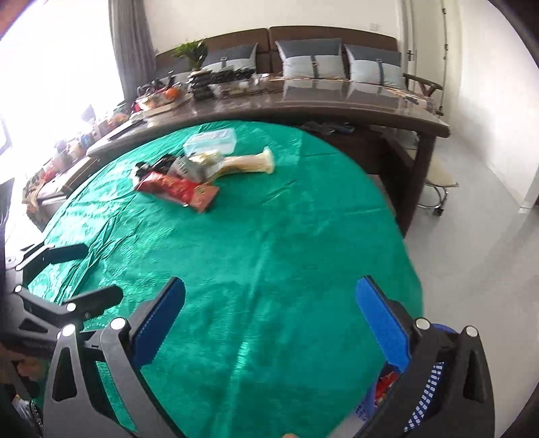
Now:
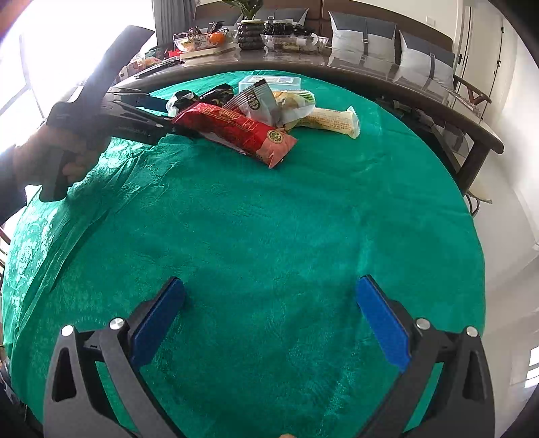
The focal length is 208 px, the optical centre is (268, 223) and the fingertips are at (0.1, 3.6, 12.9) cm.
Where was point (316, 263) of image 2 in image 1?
[226, 271]
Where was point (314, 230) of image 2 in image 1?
[226, 250]
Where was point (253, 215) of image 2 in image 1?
[189, 246]
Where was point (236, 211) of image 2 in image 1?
[179, 245]
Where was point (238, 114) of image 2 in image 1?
[175, 179]
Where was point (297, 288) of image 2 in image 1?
[212, 288]
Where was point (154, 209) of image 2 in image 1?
[130, 252]
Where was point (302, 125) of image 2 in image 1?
[227, 173]
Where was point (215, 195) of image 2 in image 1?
[167, 237]
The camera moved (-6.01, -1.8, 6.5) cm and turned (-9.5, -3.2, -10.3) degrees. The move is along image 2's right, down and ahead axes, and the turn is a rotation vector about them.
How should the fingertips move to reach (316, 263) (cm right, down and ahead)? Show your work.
Match in image 1: (226, 271)
Lens distortion: small
With the camera's turn undone = (226, 271) rotated by (9.5, 3.2, 10.3) degrees = (234, 229)
Disparity in x = 234 - 316 = -82 px
Pixels from centre = 234 - 268 = -34 px
Depth = (focal length · move right - pixels from centre · move ahead) / disparity = (208 · (-6.01) - (-34) · 6.5) / (-82) = (-1250.08 - (-221)) / (-82) = -1029.08 / (-82) = 12.5 cm
Right of the camera = (x - centre x) · depth / focal length = (316 - 268) · 12.5 / 208 = 2.9 cm
Down from the camera = (y - centre y) · depth / focal length = (263 - 223) · 12.5 / 208 = 2.4 cm
From the fingertips = (right, down, depth) - fingertips = (2.9, 2.4, 12.5) - (0.1, 3.6, 12.9) = (2.8, -1.2, -0.4) cm
Would closing now pinch that exact spot? maybe
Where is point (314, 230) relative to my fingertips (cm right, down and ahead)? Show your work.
Match in image 1: (226, 250)
Lens distortion: small
With the camera's turn undone = (226, 250) rotated by (9.5, 3.2, 10.3) degrees = (237, 209)
Disparity in x = 237 - 314 = -77 px
Pixels from centre = 237 - 268 = -31 px
Depth = (focal length · move right - pixels from centre · move ahead) / disparity = (208 · (-6.01) - (-31) · 6.5) / (-77) = (-1250.08 - (-201.5)) / (-77) = -1048.58 / (-77) = 13.6 cm
Right of the camera = (x - centre x) · depth / focal length = (314 - 268) · 13.6 / 208 = 3.0 cm
Down from the camera = (y - centre y) · depth / focal length = (230 - 223) · 13.6 / 208 = 0.5 cm
From the fingertips = (right, down, depth) - fingertips = (3.0, 0.5, 13.6) - (0.1, 3.6, 12.9) = (2.9, -3.1, 0.7) cm
Would closing now pinch that exact spot? no
